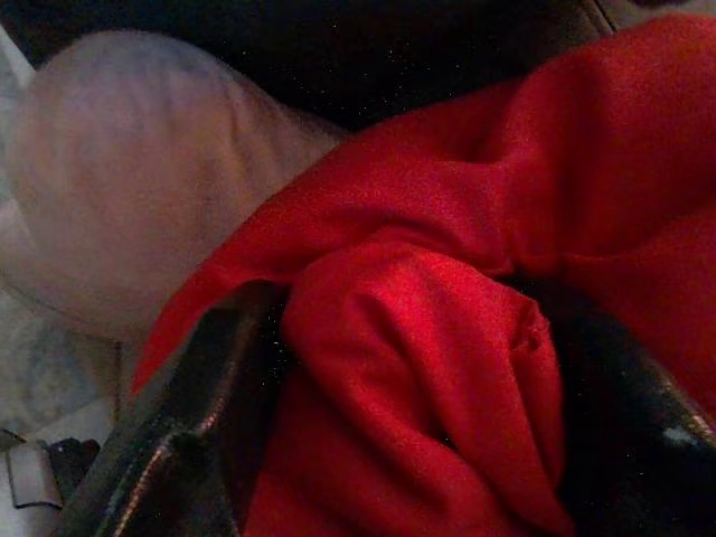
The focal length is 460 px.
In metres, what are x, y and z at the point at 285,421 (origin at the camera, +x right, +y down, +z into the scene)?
(-0.013, 0.027, 0.080)

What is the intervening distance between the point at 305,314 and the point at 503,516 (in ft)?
0.141

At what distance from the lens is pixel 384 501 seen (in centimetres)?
6.6

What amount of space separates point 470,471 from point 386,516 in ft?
0.046

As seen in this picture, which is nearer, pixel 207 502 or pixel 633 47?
pixel 207 502

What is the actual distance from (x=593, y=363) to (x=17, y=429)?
1.750 ft

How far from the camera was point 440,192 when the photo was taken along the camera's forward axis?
3.67 inches

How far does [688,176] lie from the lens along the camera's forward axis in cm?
8.4

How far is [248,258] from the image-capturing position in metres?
0.102

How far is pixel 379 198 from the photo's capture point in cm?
9.5

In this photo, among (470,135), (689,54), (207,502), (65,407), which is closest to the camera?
(207,502)

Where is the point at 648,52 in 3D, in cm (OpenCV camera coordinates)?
(5.8, -4.3, 9.0)

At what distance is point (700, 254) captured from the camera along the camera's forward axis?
0.075m

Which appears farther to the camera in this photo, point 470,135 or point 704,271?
point 470,135

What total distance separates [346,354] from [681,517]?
0.046 m

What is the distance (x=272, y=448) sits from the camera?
8.1cm

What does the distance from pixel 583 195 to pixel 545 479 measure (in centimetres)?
5.8

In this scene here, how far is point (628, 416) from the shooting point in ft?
0.200

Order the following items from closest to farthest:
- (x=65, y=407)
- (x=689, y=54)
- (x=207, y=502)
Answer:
(x=207, y=502)
(x=689, y=54)
(x=65, y=407)

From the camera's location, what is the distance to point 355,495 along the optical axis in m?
0.068

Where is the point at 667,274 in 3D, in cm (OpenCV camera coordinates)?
(5.2, 0.1, 7.6)

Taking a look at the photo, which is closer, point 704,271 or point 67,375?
point 704,271

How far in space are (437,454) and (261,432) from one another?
31 mm
